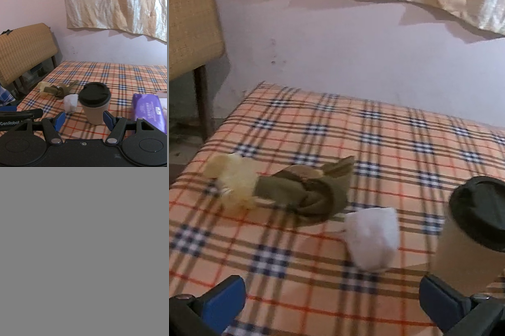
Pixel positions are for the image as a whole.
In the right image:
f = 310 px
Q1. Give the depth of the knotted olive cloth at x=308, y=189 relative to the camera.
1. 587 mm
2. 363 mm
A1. 2

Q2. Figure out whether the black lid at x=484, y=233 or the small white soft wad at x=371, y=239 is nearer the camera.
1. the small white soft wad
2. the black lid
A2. 2

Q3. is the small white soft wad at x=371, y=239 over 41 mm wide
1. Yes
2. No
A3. 1

